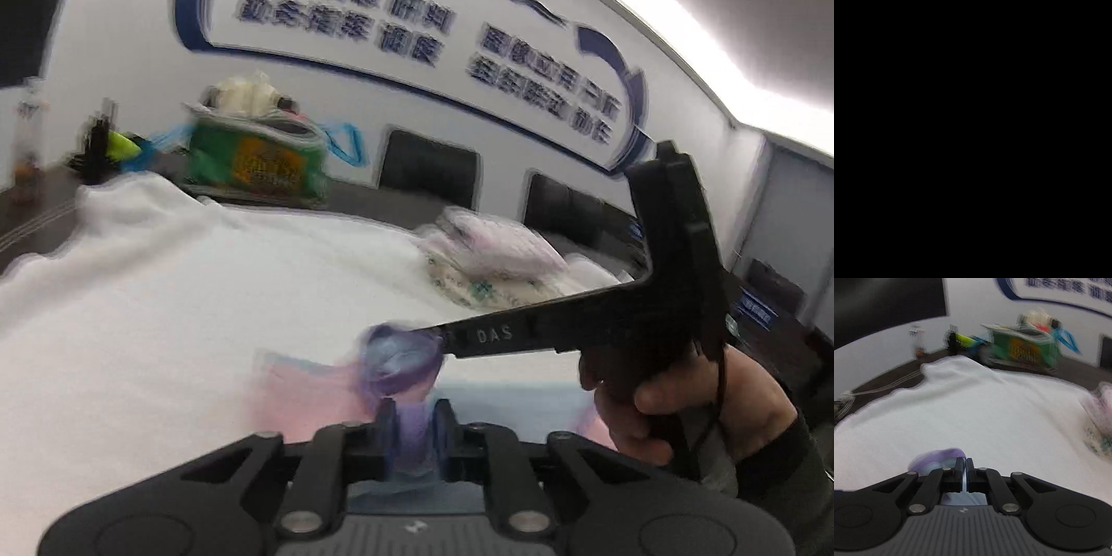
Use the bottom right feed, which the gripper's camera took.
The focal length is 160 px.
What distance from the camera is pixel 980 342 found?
28.12 inches

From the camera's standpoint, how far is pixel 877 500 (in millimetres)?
51

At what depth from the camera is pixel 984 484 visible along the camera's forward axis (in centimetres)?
8.6

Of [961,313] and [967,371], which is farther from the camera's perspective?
[961,313]

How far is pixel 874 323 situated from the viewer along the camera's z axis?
1410 millimetres

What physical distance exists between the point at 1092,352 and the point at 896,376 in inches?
97.05

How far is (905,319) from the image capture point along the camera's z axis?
1.712m

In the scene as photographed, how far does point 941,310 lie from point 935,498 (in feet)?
8.920

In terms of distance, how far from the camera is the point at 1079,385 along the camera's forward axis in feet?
1.502

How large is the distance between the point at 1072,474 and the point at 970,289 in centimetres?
310.0

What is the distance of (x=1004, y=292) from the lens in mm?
2001

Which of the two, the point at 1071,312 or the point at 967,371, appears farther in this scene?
the point at 1071,312

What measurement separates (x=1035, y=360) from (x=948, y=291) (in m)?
2.459

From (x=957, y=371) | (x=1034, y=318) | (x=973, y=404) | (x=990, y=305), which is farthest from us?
(x=990, y=305)

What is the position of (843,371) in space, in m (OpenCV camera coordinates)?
(-1.469, -0.552, 1.333)

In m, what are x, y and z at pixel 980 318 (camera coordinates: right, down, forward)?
(0.165, -1.774, 2.489)

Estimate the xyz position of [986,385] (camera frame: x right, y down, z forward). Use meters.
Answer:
(0.039, -0.093, 0.459)

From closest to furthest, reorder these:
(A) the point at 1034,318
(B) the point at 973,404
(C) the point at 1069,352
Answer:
(B) the point at 973,404 < (A) the point at 1034,318 < (C) the point at 1069,352

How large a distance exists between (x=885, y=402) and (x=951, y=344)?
0.497 meters

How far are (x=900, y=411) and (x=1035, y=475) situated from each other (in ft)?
1.118

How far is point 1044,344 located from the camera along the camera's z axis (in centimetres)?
49.8

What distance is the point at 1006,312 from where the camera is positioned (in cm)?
220.1

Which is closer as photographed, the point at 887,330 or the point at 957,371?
the point at 957,371
